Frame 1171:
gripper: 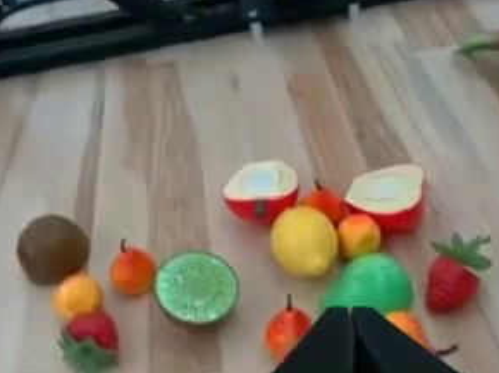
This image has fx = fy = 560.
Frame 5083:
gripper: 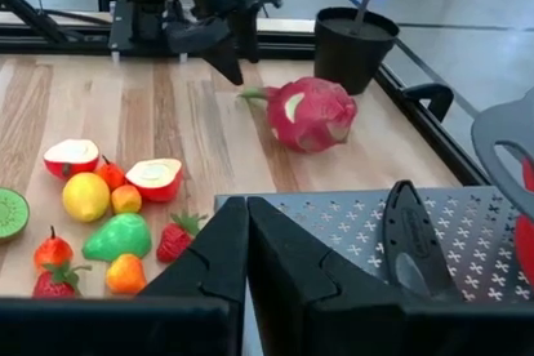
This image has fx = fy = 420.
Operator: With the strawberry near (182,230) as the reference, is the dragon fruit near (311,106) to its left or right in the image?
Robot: Right
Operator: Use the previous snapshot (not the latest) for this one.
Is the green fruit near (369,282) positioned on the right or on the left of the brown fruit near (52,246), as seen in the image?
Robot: Right
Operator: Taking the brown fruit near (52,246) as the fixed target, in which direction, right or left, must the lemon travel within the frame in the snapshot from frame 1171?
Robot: Left
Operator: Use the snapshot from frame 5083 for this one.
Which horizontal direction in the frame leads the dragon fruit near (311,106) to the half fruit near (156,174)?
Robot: Left
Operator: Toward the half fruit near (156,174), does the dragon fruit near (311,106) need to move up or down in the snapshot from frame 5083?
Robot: Down
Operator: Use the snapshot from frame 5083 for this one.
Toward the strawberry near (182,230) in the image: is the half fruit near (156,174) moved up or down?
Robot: Down
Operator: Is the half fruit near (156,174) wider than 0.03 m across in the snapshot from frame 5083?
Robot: Yes
